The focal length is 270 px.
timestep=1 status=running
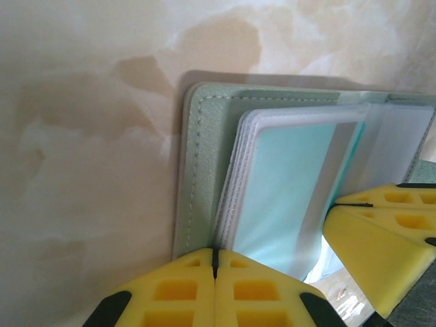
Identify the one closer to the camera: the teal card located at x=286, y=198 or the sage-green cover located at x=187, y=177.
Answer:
the sage-green cover
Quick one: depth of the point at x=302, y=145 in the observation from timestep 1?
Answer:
approximately 8.9 cm
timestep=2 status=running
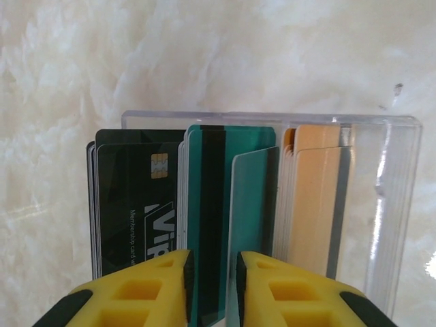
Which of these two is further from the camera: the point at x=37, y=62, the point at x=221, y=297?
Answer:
the point at x=37, y=62
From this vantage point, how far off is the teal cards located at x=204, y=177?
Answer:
approximately 10.0 cm
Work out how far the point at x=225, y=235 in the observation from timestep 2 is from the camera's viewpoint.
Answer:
approximately 10.9 cm
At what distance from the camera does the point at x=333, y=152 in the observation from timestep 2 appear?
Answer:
approximately 10.6 cm
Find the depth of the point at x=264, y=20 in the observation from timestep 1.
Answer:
approximately 7.2 cm
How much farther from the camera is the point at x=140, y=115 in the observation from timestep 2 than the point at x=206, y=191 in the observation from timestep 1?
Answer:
11.0 cm
